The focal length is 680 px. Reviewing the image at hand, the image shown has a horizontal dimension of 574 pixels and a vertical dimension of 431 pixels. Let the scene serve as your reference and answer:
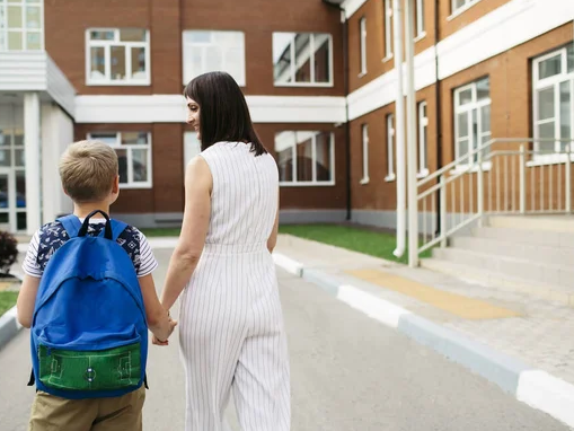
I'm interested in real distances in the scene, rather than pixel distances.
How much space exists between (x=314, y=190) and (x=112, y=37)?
10045mm

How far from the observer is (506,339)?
604 cm

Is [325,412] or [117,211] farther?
[117,211]

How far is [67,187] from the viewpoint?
2371 mm

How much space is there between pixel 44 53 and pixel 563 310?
1631 cm

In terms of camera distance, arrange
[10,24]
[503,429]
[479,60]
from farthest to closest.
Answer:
[10,24] > [479,60] > [503,429]

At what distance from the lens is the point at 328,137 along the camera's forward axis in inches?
1108

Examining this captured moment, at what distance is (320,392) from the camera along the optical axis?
478 cm

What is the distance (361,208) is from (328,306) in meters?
17.7

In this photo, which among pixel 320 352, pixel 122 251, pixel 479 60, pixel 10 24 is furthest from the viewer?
pixel 10 24

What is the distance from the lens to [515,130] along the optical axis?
47.2ft

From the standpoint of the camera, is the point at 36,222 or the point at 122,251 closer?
the point at 122,251

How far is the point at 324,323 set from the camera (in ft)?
24.6

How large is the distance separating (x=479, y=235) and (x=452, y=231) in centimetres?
45

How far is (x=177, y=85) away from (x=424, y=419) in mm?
23963

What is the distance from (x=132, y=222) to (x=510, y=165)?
53.8ft

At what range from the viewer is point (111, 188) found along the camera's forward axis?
2.45m

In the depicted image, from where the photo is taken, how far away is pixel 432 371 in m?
5.38

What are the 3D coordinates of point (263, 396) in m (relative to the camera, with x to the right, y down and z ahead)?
(-0.09, 0.65, 2.43)

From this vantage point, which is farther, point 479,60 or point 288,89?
point 288,89

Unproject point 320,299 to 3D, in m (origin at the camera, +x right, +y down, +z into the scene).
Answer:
(0.46, 1.15, 9.29)

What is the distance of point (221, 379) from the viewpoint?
250 centimetres

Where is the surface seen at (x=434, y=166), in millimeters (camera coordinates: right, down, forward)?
(4060, -1349, 18712)
